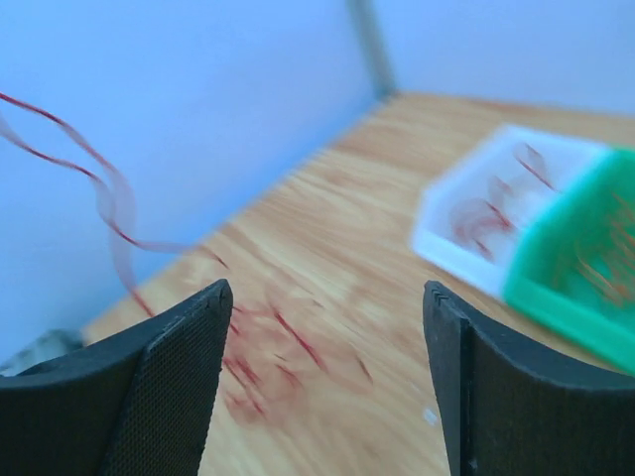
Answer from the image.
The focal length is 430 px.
Input: Is the point at column 30, row 94 farther from the camera than the point at column 125, row 444, or is it the other way around?
Output: It would be the point at column 30, row 94.
Input: Is the point at column 203, row 202 farther from the camera than the point at column 142, row 344, or is it the other way around?
Output: It would be the point at column 203, row 202.
Input: Is the point at column 254, row 248 farther from the camera than the point at column 152, row 386, or is it the other way around?
Output: It would be the point at column 254, row 248.
Input: Give me the direct distance from the point at column 152, row 386 to the point at column 464, row 118. In centimeters, please.
Output: Around 68.3 centimeters, point to point.
Input: the depth at the point at column 464, row 118 (centimeters)?
Output: It's 67.4 centimeters away.
Input: The point at column 125, row 444 is how far from the point at column 203, row 202 (centimeters)?
Output: I'd say 68.6 centimeters.
